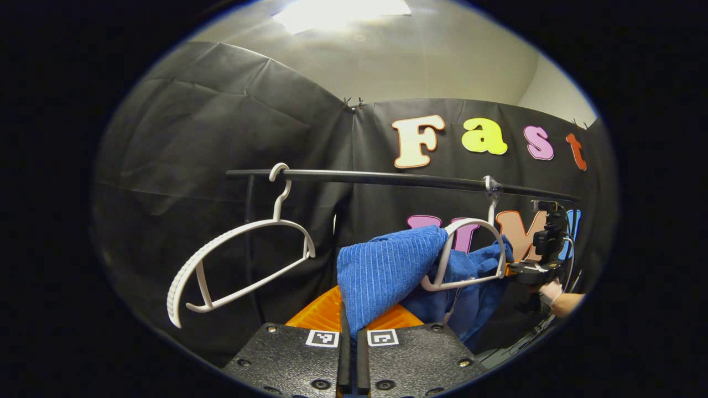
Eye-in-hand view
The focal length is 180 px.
Depth of the spot at (278, 124) from the viewer? In millimeters, please. Return JSON.
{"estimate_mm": 530}
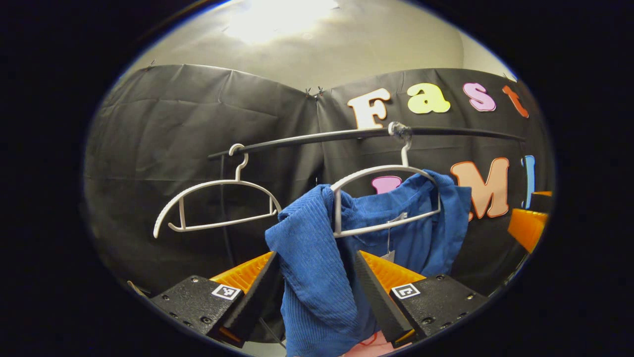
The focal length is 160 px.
Depth of the blue ribbed garment at (312, 282) from the viewer? In millimeters, please. Return JSON.
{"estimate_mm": 119}
